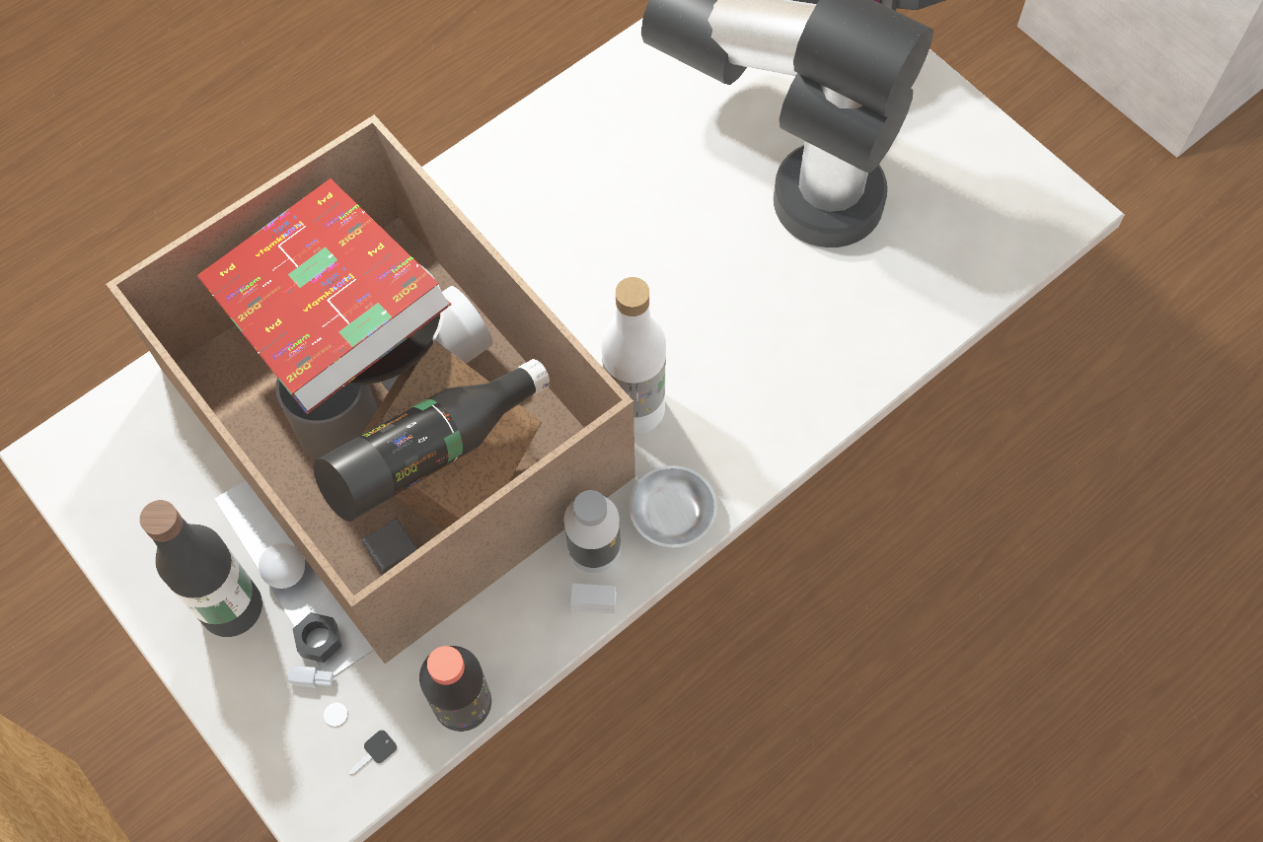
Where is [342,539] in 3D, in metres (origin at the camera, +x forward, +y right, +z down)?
(1.443, -0.278, 0.115)

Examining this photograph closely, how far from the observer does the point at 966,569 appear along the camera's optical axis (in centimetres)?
225.5

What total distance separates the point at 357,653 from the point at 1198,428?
150.5 cm

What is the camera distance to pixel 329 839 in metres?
1.325

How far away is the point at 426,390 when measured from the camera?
4.476 feet

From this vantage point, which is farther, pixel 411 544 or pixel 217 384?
pixel 217 384

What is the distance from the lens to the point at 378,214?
1.570m

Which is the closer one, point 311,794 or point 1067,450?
point 311,794

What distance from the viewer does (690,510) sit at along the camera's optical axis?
1451 mm

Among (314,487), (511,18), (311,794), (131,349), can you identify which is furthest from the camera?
(511,18)

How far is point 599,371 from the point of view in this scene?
1330mm

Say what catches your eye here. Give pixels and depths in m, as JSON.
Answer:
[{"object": "cube", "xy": [389, 545], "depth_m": 1.399}, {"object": "bottle", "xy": [420, 441], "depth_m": 1.282}]

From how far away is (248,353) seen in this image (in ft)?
5.024

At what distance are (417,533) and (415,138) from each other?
1.318m

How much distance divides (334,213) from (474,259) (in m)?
0.140

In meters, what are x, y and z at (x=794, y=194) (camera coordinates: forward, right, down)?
(1.567, 0.171, -0.237)

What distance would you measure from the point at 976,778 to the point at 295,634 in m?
1.132

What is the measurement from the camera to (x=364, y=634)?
136.3cm
